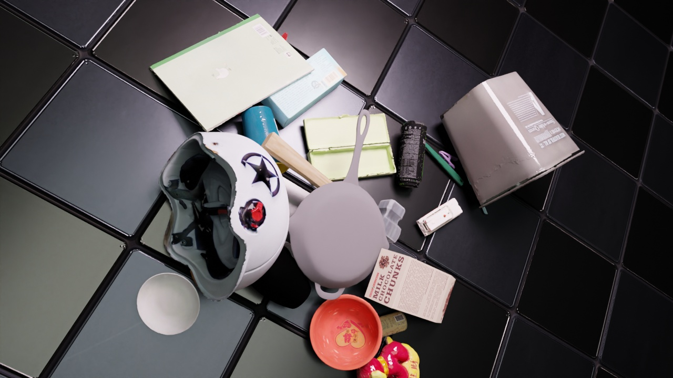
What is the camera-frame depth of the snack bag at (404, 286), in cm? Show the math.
Edges: (372, 273), (449, 299)
Actual size parallel to the image plane ≈ 15.7 cm
Size in the image = √((449 − 372)² + (299 − 273)²) = 81 px
Focal length ≈ 480 px
Depth = focal length × actual size ÷ size in the image = 480 × 15.7 ÷ 81 = 93.0 cm
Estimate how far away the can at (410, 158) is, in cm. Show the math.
Edges: (414, 121), (407, 187)
Actual size parallel to the image plane ≈ 14.2 cm
Size in the image = √((414 − 407)² + (187 − 121)²) = 66 px
Depth = focal length × actual size ÷ size in the image = 480 × 14.2 ÷ 66 = 103.3 cm
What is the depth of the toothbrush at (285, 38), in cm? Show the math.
Edges: (287, 33), (252, 107)
Actual size parallel to the image plane ≈ 16.5 cm
Size in the image = √((287 − 252)² + (107 − 33)²) = 82 px
Depth = focal length × actual size ÷ size in the image = 480 × 16.5 ÷ 82 = 96.6 cm
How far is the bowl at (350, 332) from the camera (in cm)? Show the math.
Edges: (345, 294), (345, 370)
Actual size parallel to the image plane ≈ 14.0 cm
Size in the image = 370 − 294 = 76 px
Depth = focal length × actual size ÷ size in the image = 480 × 14.0 ÷ 76 = 88.4 cm
